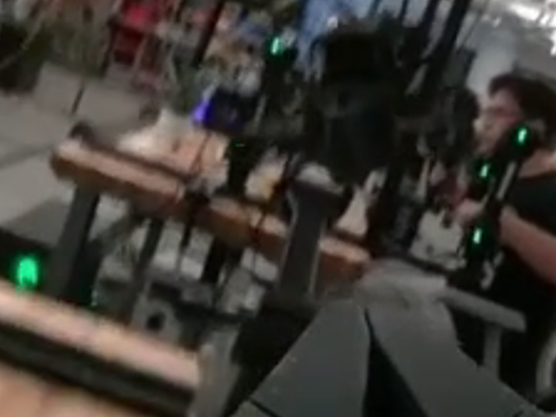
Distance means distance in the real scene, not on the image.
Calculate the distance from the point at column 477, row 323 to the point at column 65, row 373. Approx. 55.8 inches
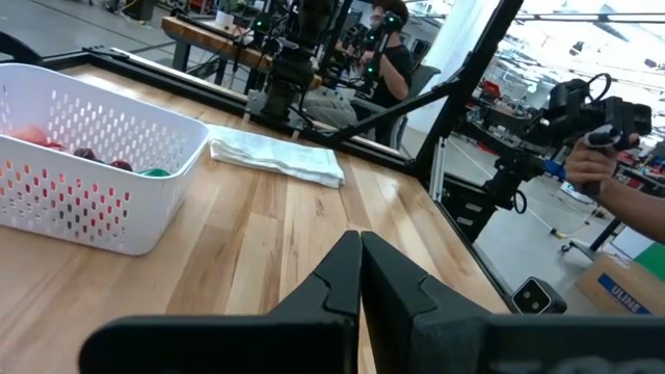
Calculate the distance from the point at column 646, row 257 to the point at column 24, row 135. Approx. 154.7 inches
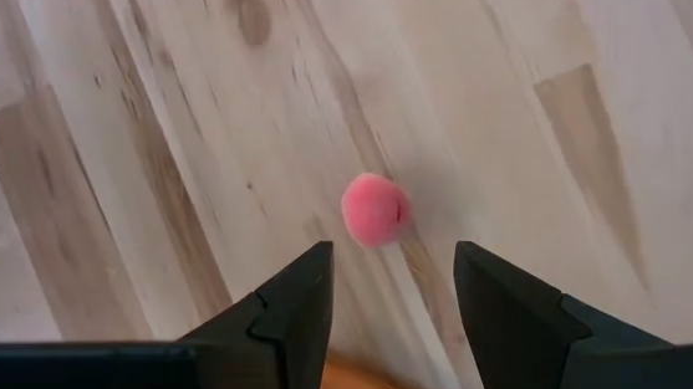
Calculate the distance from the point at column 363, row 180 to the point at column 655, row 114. Approx. 6.0 inches
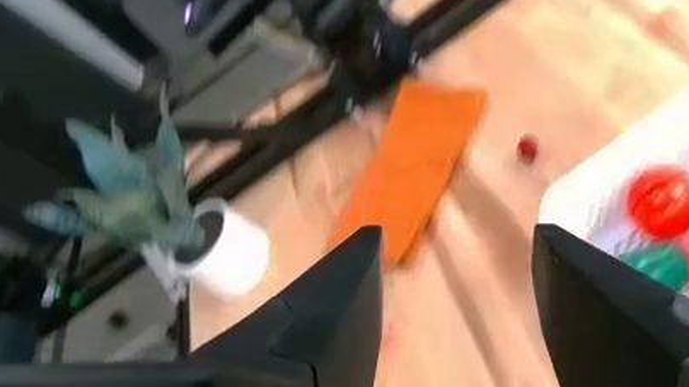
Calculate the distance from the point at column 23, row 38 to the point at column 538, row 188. Approx. 128.6 inches
